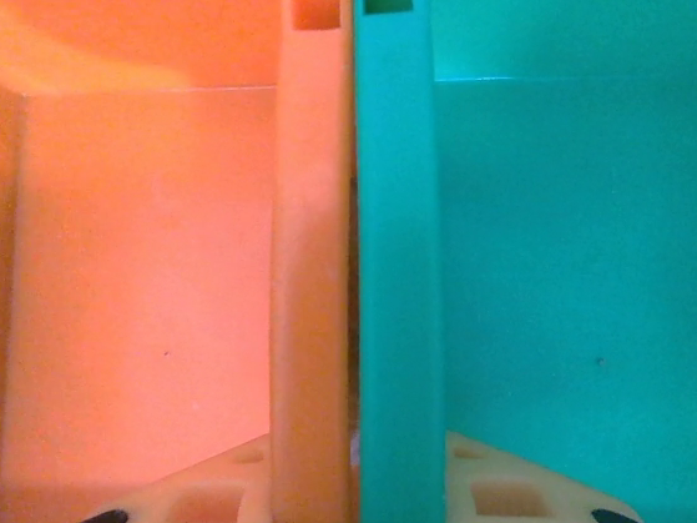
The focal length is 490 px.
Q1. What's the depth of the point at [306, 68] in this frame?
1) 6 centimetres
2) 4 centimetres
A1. 1

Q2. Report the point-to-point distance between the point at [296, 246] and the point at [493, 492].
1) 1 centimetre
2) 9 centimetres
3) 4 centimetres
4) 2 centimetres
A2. 3

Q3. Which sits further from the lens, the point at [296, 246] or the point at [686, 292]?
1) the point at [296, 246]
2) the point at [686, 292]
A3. 2

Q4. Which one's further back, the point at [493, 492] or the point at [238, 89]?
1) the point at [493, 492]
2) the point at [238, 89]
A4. 2

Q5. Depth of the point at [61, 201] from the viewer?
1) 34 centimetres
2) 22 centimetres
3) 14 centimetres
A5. 3

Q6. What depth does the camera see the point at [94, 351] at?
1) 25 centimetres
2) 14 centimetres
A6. 2

